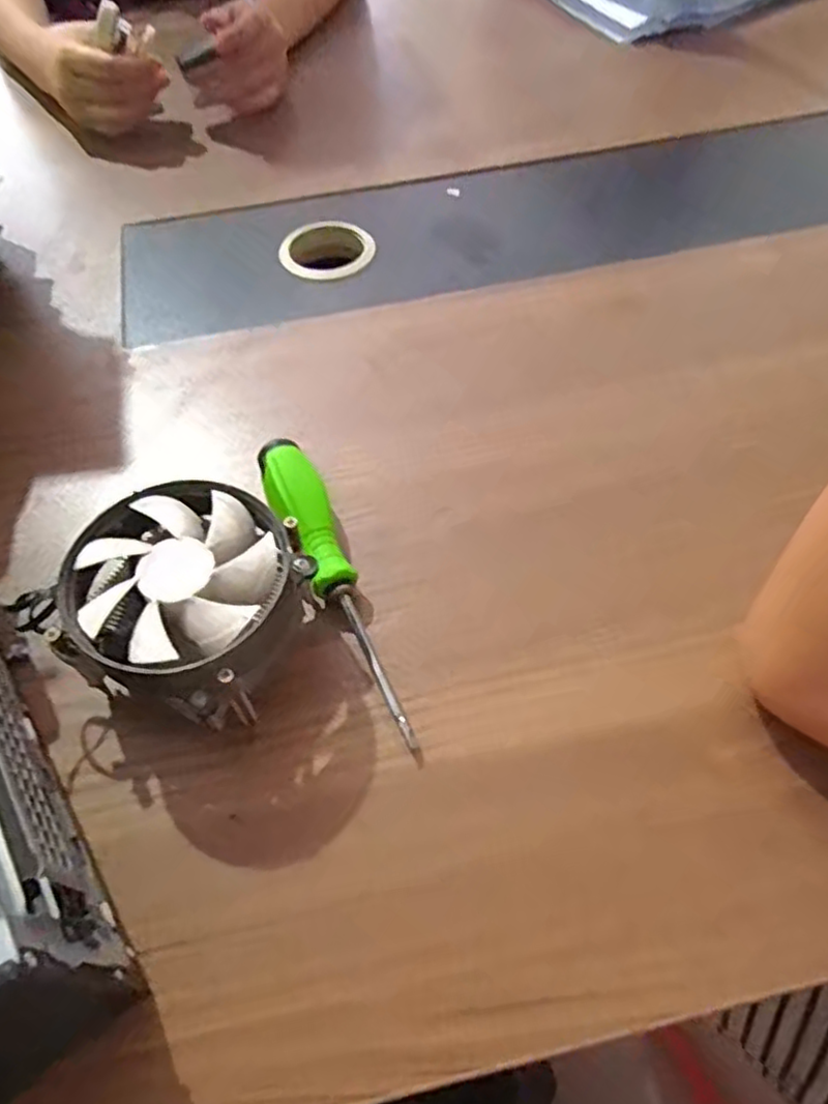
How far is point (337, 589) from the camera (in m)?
0.34
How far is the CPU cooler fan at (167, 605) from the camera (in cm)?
32.3
